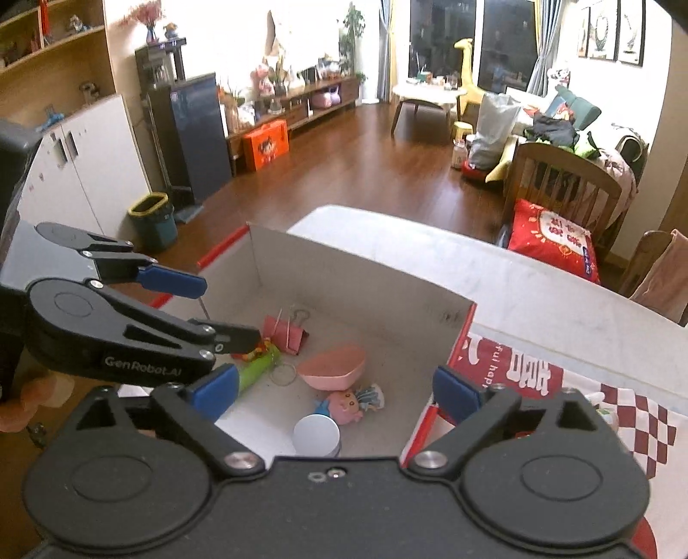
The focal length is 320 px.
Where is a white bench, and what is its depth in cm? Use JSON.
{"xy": [537, 293], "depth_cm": 42.7}
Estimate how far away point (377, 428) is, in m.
0.303
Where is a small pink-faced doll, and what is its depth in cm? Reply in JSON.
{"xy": [349, 402], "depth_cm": 29.4}
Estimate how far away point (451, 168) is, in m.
2.404
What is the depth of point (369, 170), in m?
2.359
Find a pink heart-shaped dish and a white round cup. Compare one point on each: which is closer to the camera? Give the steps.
Pink heart-shaped dish: pixel (331, 371), depth ≈ 32.5 cm
White round cup: pixel (317, 435), depth ≈ 23.5 cm
Comparison: 23.5 < 32.5
Answer: white round cup
